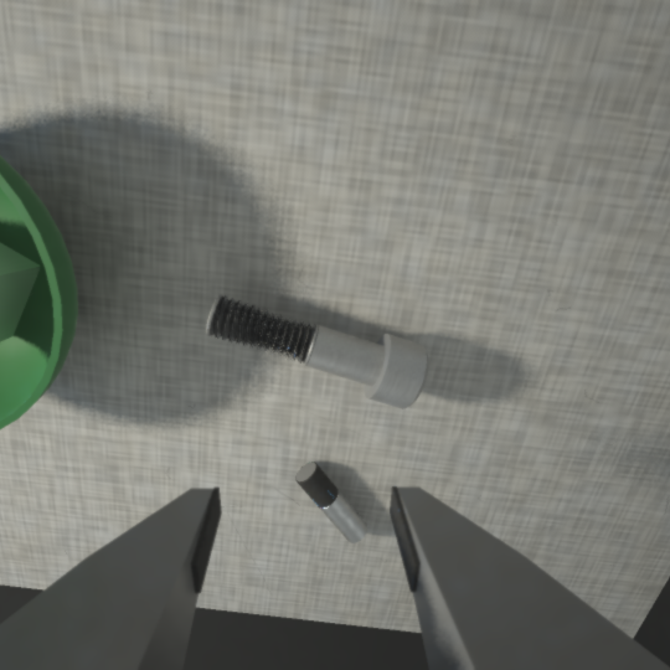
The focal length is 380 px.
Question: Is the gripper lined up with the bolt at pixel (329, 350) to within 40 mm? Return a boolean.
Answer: True

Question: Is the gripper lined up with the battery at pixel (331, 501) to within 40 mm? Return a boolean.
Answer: False

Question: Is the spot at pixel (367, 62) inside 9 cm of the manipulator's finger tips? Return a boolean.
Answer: False

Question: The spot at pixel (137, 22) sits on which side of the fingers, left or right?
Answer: The spot at pixel (137, 22)? left.

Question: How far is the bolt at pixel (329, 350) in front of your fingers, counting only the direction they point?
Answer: 6 cm.

